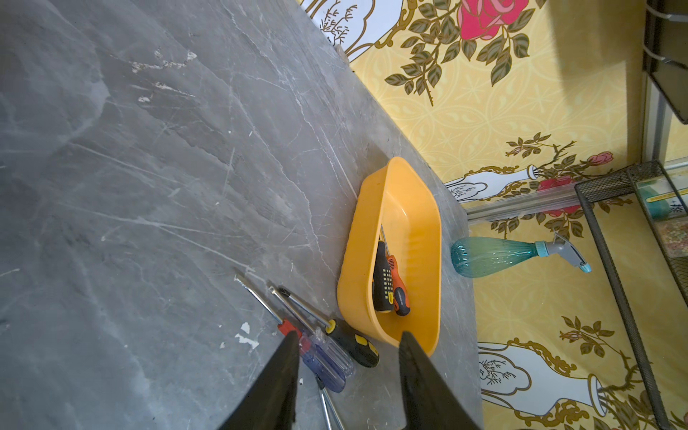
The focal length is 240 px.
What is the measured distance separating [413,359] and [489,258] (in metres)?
0.565

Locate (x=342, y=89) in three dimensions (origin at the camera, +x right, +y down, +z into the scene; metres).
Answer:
(-0.006, -0.195, 0.419)

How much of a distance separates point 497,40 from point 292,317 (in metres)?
0.516

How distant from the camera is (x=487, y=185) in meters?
0.712

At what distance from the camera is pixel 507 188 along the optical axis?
2.326 feet

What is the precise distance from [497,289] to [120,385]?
796 millimetres

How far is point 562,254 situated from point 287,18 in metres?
0.634

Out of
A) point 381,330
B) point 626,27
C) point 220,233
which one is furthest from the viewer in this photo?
point 626,27

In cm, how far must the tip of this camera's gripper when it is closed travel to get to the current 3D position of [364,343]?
21.8

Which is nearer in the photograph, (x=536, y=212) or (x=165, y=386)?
(x=165, y=386)

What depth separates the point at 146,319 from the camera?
0.561 feet

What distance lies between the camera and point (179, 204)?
20.2cm

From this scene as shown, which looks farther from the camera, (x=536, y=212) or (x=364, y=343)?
(x=536, y=212)

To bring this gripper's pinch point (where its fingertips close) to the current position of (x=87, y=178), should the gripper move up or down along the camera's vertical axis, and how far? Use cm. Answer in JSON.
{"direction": "up", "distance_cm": 7.0}

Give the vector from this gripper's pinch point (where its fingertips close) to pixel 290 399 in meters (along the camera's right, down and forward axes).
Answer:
(-0.020, 0.013, -0.010)

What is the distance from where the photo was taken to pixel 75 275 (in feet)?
0.498

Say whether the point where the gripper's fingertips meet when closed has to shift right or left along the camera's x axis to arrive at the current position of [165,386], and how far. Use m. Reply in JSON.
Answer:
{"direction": "left", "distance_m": 0.129}

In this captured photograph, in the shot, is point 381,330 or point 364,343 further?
point 364,343

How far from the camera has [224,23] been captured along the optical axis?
0.901ft

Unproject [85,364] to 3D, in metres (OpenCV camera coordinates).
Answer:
(-0.159, 0.090, 0.147)

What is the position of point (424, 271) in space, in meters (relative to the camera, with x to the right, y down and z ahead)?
(0.129, 0.096, 0.394)

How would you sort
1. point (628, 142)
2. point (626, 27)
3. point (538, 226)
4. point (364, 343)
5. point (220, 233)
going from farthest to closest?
point (538, 226) > point (628, 142) > point (626, 27) > point (364, 343) > point (220, 233)

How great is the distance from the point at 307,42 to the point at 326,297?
1.167 feet

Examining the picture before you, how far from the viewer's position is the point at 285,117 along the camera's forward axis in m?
0.310

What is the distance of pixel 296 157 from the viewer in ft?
1.007

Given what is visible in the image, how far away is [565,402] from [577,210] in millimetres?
434

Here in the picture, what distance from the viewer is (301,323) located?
254 millimetres
